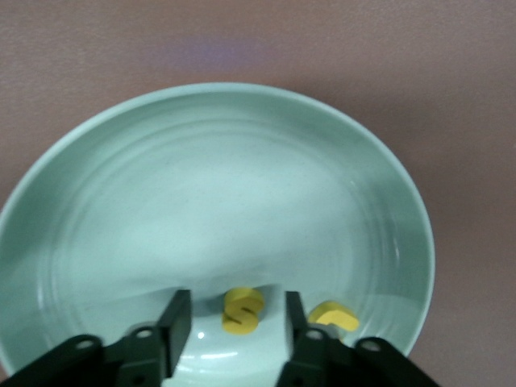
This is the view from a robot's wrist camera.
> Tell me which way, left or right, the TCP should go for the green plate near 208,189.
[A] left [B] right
[A]
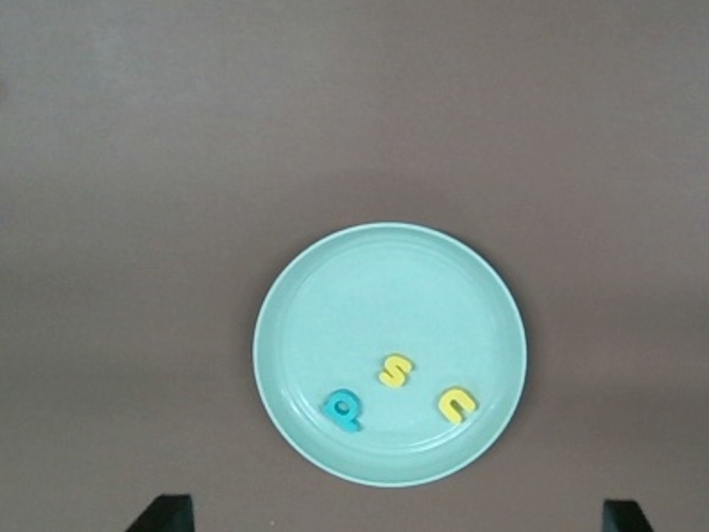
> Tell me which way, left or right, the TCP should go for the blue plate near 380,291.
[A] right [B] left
[B]
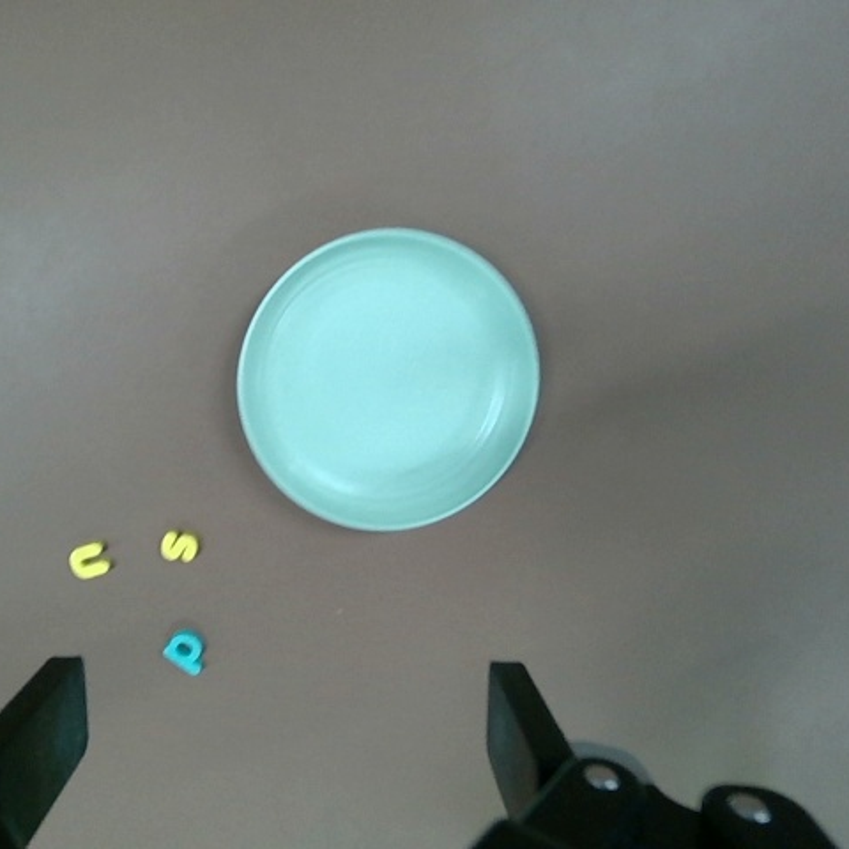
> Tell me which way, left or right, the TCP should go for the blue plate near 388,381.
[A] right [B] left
[A]
